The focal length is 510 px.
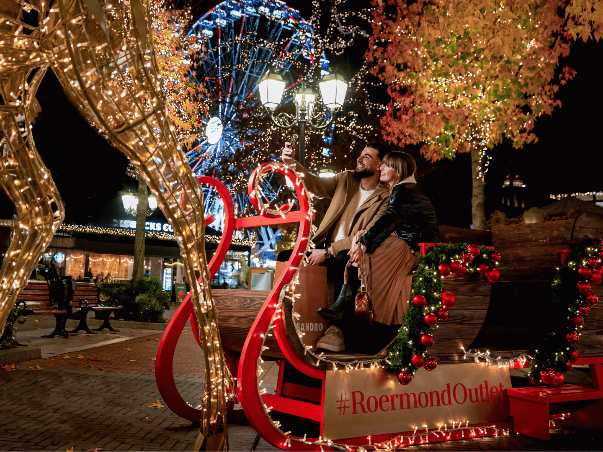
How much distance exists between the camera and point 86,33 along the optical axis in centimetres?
219

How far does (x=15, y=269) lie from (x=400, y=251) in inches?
106

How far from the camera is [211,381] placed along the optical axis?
8.33 ft

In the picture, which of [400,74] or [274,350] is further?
[400,74]

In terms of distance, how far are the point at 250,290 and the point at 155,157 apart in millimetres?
1676

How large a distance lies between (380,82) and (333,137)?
8.85 feet

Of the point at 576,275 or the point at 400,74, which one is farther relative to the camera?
the point at 400,74

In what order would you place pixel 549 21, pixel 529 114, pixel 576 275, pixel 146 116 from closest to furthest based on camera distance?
pixel 146 116 < pixel 576 275 < pixel 549 21 < pixel 529 114

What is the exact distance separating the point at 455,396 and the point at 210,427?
2.27 meters

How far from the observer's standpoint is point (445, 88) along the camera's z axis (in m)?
12.0

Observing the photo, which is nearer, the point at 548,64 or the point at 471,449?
the point at 471,449

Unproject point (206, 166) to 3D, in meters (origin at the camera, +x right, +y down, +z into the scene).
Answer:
(-3.89, -2.44, 20.90)

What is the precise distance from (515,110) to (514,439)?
395 inches

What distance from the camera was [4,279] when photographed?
7.96 ft

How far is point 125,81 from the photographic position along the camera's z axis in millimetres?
2348

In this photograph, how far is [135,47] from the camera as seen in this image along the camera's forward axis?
7.79 feet

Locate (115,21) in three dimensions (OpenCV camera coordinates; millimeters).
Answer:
(-841, -922, 2303)

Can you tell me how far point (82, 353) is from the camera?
7935 mm

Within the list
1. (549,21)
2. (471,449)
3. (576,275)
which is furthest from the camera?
(549,21)

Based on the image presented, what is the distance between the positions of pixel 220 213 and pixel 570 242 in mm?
20096

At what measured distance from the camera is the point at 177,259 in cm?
2859

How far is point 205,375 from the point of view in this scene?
8.33 feet

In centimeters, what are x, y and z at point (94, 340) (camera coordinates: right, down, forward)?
(-399, 220, 983)
